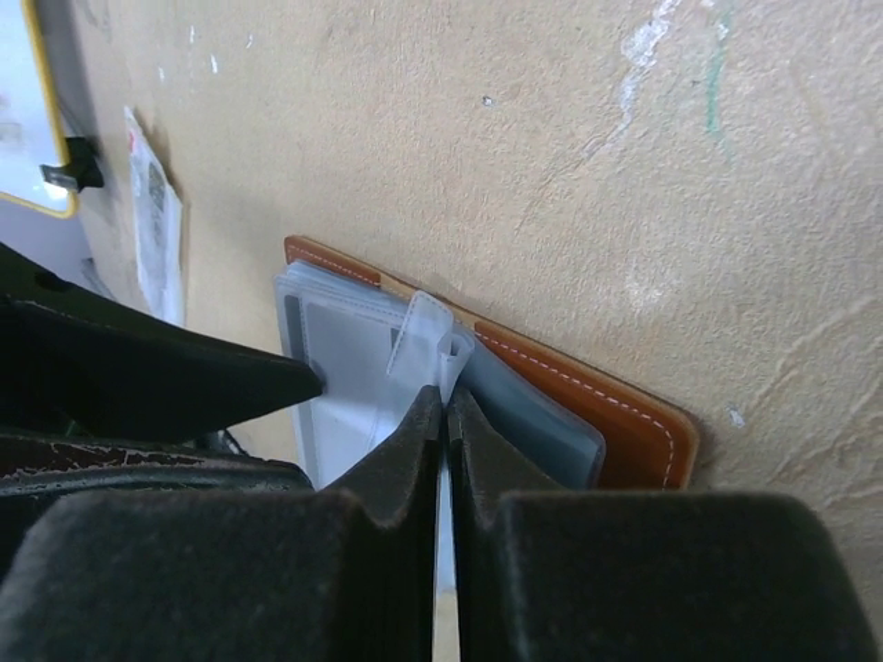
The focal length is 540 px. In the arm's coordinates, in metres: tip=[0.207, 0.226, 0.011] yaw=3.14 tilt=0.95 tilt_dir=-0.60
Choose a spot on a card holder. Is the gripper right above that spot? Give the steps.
Card holder: pixel (651, 437)
Going straight down, the gripper lands at: (462, 388)
Offset right in the picture ≈ 0.058 m
Offset up in the picture ≈ 0.014 m, after correcting for the viewing angle (in raw pixels, the point is below the landing spot)
Picture right, in the arm's axes = (cos(yaw), sin(yaw)) = (cos(3.14), sin(3.14)) = (-1.000, 0.002)
Picture up, in the arm's axes = (-sin(yaw), cos(yaw)) = (-0.002, -1.000)
Move = offset right × picture right + offset up × picture up = 0.058 × (-1.000, 0.002) + 0.014 × (-0.002, -1.000) = (-0.058, -0.014) m
Goal = tip + move = (0.207, 0.226) + (-0.058, -0.014) = (0.149, 0.212) m
Distance to move = √((-0.058)² + (-0.014)²) = 0.060 m
Lined up (within 0.02 m)? 0.060 ≥ 0.02, so no
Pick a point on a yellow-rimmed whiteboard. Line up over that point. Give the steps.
Yellow-rimmed whiteboard: pixel (32, 137)
Going straight down, the gripper lands at: (462, 388)
Offset right in the picture ≈ -0.423 m
Offset up in the picture ≈ 0.053 m
Picture right, in the arm's axes = (cos(yaw), sin(yaw)) = (cos(3.14), sin(3.14)) = (-1.000, 0.002)
Picture up, in the arm's axes = (-sin(yaw), cos(yaw)) = (-0.002, -1.000)
Move = offset right × picture right + offset up × picture up = -0.423 × (-1.000, 0.002) + 0.053 × (-0.002, -1.000) = (0.423, -0.054) m
Goal = tip + move = (0.207, 0.226) + (0.423, -0.054) = (0.630, 0.172) m
Distance to move = √(0.423² + (-0.054)²) = 0.426 m
Lined up already (within 0.02 m)? 0.426 ≥ 0.02, so no
